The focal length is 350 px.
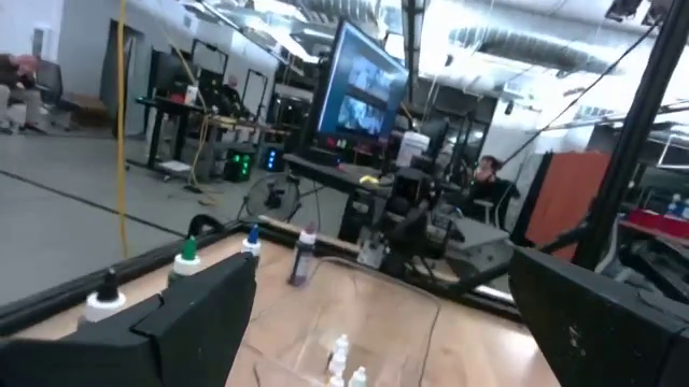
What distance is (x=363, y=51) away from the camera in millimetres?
1262

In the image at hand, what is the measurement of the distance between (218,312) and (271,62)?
503.7 centimetres

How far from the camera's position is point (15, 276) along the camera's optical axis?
156.5 centimetres

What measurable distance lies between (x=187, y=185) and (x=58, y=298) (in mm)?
3551

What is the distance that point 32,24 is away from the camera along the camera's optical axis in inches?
151.71

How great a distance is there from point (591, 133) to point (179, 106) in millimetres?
4684

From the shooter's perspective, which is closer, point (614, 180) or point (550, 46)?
point (614, 180)

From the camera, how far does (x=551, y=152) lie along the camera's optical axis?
12.929 ft

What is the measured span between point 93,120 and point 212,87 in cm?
184.9

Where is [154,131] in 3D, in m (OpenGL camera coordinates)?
(-2.052, 0.693, -3.682)

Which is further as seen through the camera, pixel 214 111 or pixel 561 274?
pixel 214 111

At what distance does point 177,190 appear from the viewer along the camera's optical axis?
3372mm

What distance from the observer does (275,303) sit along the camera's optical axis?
0.52 metres

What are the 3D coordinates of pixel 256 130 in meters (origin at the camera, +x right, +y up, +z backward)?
(-1.165, 0.850, -4.475)

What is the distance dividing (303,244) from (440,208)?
240mm

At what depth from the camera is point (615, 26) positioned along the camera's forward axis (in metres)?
3.53

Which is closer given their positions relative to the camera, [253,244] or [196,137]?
[253,244]

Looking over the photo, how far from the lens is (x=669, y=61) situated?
584mm

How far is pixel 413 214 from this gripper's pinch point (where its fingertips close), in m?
0.47

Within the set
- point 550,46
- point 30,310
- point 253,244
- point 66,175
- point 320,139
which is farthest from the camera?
point 550,46

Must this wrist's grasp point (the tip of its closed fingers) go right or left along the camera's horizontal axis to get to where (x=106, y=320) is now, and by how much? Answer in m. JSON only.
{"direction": "left", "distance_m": 0.055}

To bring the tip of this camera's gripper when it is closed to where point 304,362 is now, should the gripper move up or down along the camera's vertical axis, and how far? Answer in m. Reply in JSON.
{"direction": "down", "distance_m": 0.175}

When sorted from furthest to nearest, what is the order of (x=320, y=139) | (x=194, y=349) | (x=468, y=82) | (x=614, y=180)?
(x=468, y=82) → (x=320, y=139) → (x=614, y=180) → (x=194, y=349)

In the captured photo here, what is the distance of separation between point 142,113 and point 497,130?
452.2cm

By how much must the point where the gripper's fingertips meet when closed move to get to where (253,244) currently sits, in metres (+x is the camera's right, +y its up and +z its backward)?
(-0.140, -0.047, -0.372)

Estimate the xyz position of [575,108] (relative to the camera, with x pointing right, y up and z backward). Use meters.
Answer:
(2.722, 1.061, -4.123)

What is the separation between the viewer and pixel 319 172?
1.22m
